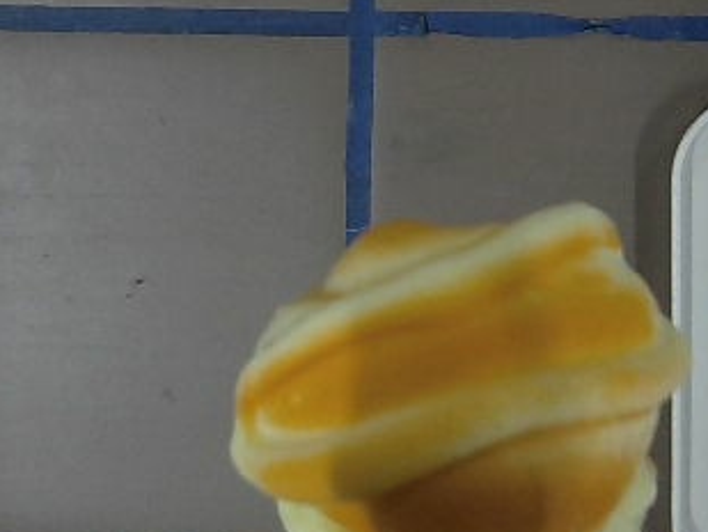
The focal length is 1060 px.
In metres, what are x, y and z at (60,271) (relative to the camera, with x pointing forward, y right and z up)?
(0.456, -0.124, -0.002)

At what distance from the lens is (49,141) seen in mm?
439

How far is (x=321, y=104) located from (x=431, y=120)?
45 mm

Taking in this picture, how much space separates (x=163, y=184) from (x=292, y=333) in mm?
308

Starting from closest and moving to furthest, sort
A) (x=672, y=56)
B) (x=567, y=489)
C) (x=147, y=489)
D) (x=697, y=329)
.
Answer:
(x=567, y=489), (x=672, y=56), (x=697, y=329), (x=147, y=489)

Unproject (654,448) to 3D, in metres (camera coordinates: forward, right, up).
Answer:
(0.458, 0.130, -0.079)

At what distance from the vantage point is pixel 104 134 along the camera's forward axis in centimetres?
43.7

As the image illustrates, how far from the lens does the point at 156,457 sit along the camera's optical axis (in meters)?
0.479

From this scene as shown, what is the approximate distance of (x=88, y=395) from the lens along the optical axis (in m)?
0.472

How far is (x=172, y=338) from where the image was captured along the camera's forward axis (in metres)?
0.462

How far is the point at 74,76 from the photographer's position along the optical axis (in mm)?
431

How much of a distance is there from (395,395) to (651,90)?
318 mm

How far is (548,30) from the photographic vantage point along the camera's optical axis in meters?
0.414

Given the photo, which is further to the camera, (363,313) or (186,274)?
(186,274)

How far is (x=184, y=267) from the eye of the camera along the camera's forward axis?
0.452 m

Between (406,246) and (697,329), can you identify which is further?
(697,329)

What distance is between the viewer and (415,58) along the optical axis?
0.420 m

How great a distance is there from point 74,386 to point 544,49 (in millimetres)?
248

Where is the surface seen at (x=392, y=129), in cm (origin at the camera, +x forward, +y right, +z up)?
(42.9, 1.6, 5.6)

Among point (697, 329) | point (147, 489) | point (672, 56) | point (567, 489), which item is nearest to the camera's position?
point (567, 489)

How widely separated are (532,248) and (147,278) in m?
0.333

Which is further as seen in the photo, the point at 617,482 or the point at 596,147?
the point at 596,147

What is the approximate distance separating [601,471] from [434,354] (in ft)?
0.086
